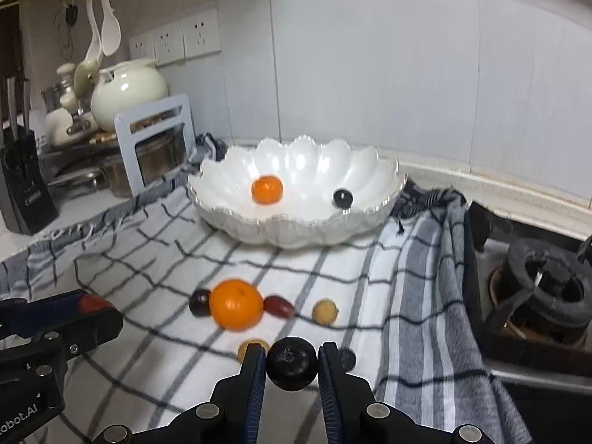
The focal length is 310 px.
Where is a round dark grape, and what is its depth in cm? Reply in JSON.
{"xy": [292, 364], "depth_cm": 11.5}
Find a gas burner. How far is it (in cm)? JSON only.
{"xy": [543, 284], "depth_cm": 22.5}
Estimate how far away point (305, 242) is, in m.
0.321
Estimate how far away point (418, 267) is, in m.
0.305
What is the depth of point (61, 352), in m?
0.098
